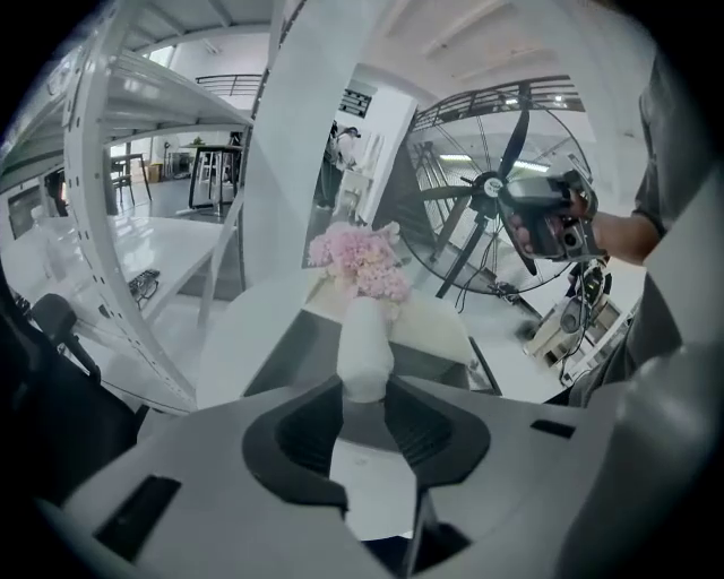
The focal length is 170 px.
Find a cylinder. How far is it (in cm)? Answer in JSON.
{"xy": [364, 339], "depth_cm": 11.2}
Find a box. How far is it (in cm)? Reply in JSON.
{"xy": [294, 352], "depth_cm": 20.8}
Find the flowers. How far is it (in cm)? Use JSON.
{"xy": [359, 259], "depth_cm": 21.1}
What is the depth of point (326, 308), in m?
0.208
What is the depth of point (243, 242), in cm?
51.5
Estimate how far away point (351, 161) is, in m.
2.330
